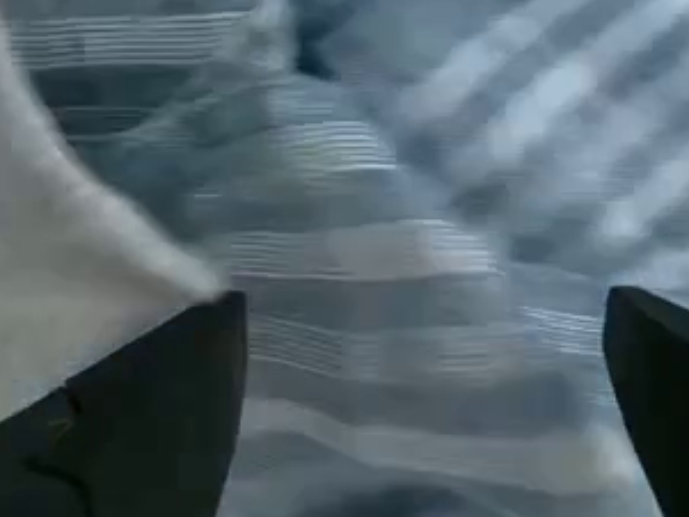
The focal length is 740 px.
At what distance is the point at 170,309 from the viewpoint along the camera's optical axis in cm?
11.9

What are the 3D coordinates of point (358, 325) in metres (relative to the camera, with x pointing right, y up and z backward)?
(0.003, -0.011, -0.130)

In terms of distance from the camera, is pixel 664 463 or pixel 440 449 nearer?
pixel 664 463

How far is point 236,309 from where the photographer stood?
0.331ft

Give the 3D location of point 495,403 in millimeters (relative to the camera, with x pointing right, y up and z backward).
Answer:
(27, -25, -132)

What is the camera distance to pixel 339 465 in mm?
140

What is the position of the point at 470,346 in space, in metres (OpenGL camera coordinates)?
(0.022, -0.015, -0.130)

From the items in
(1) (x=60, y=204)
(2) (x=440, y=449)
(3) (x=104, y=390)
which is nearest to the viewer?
(3) (x=104, y=390)

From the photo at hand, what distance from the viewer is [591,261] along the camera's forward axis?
5.94 inches

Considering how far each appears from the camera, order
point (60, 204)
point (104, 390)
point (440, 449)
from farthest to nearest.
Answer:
point (440, 449) → point (60, 204) → point (104, 390)

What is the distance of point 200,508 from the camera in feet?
0.287

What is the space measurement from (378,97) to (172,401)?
0.266 feet

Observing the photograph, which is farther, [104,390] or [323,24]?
[323,24]

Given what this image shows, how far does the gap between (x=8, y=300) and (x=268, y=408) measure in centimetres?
4.6

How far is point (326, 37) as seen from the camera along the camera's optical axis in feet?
0.466

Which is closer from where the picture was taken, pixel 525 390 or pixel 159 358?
pixel 159 358

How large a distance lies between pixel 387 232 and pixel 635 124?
0.065 metres

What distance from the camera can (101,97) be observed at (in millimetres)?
127

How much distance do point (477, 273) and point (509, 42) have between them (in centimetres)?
5.0

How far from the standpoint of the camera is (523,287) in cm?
14.2

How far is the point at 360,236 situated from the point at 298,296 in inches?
0.58

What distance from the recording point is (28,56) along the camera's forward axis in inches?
4.81
